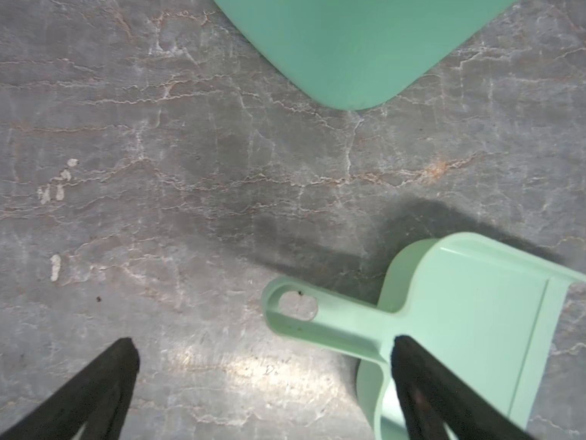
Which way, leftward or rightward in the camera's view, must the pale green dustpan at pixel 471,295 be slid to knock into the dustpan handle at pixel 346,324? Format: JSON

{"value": "leftward"}

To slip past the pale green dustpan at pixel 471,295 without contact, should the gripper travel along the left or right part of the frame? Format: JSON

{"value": "left"}

